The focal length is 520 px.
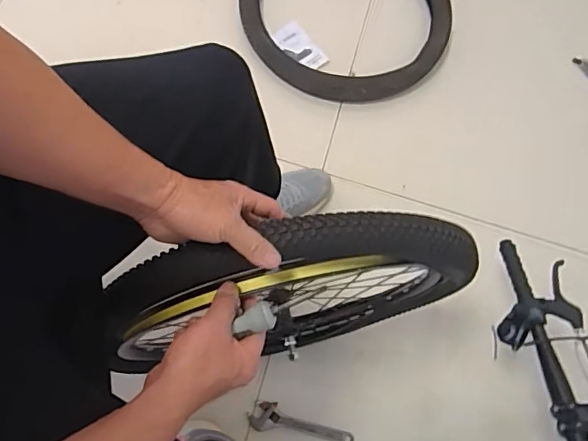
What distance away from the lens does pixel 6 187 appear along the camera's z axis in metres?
0.493

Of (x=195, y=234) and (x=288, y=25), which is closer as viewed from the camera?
(x=195, y=234)

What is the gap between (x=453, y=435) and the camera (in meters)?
0.970

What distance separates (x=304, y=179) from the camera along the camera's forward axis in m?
1.021

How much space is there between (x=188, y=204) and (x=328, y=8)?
2.871 ft

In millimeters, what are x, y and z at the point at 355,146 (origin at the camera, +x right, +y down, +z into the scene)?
(130, -158, 1112)

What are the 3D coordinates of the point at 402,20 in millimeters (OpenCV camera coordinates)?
(238, -443, 1165)

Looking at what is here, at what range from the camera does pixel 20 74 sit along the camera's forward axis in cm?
35.6

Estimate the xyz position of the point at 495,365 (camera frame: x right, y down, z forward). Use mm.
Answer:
(381, 275, 1006)

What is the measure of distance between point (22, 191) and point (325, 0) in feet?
2.955

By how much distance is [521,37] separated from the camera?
49.16 inches

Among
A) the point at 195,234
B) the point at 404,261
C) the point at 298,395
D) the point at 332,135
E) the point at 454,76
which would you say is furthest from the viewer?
the point at 454,76

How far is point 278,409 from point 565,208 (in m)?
0.706

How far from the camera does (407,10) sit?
117.1 centimetres

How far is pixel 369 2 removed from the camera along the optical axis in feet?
3.935

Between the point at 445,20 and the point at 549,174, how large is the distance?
399 mm

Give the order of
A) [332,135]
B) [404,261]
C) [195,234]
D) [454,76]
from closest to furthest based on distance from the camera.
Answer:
[195,234]
[404,261]
[332,135]
[454,76]

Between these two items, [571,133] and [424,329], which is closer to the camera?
[424,329]

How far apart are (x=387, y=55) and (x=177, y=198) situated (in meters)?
0.811

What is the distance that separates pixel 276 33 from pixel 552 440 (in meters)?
0.987

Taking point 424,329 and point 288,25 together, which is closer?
point 424,329

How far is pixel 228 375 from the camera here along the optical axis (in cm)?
45.3

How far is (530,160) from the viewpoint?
44.79 inches
